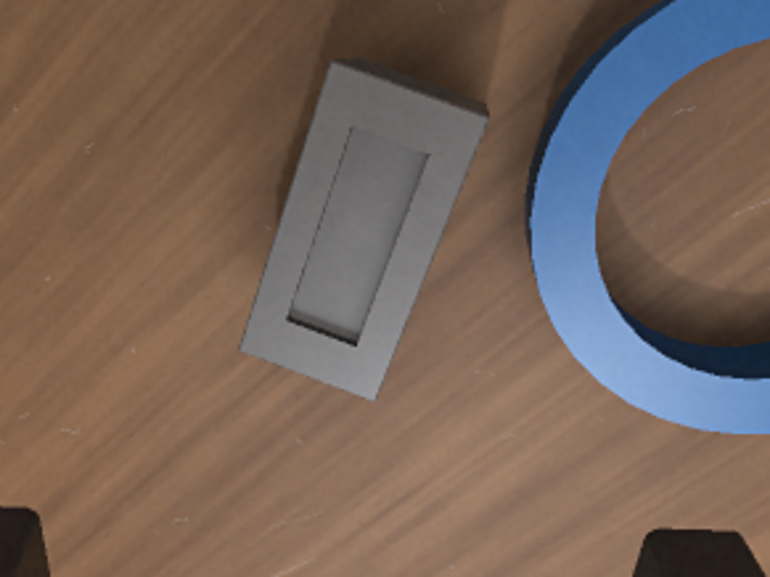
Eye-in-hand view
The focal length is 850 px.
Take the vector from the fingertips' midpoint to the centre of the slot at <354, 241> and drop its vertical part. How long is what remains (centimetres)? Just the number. 1.8
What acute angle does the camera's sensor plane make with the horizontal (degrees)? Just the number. 16
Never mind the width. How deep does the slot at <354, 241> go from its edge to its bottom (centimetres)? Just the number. 0.3
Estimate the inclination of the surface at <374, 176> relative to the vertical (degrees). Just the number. 90
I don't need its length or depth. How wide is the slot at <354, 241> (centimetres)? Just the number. 1.7
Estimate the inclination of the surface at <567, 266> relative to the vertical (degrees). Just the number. 90
